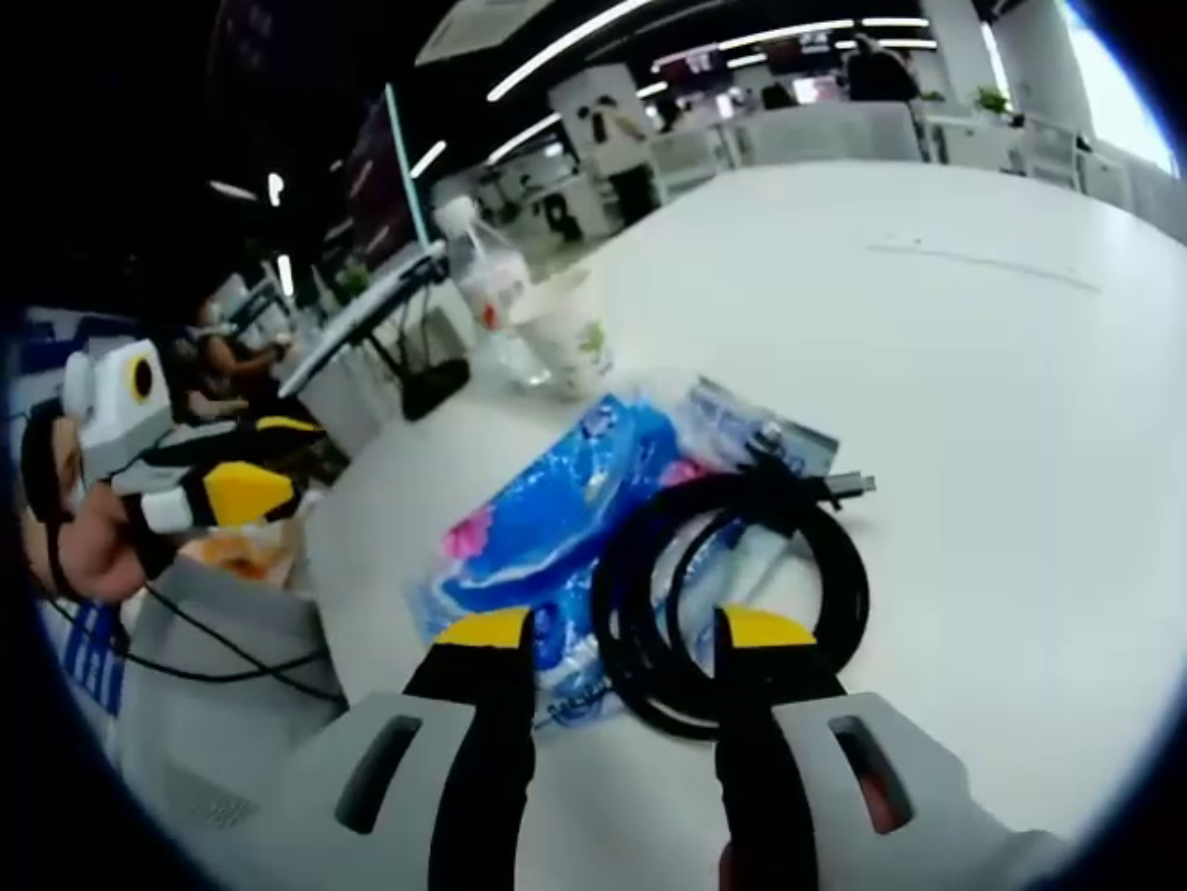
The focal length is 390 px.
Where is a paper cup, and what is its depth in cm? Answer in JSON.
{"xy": [559, 320], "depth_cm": 24.3}
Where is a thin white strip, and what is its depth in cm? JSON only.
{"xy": [434, 153], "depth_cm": 357.3}
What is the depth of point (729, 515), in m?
0.151
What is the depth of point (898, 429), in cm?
16.1
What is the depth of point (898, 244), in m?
0.285
